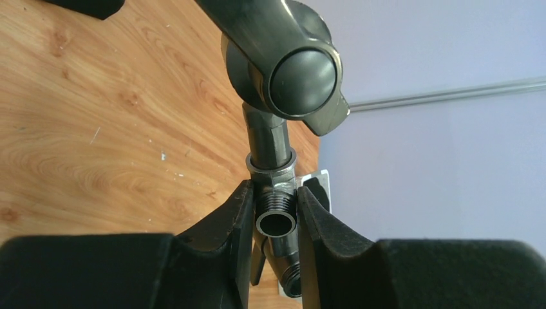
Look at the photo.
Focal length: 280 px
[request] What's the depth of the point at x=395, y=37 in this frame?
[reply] 76.1 centimeters
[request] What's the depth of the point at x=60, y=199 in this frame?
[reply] 26.8 centimeters
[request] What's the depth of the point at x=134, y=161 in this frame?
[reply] 34.2 centimeters
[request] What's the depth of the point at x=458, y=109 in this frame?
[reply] 91.3 centimeters
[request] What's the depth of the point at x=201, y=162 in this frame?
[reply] 45.1 centimeters
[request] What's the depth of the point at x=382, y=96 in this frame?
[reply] 100.8 centimeters
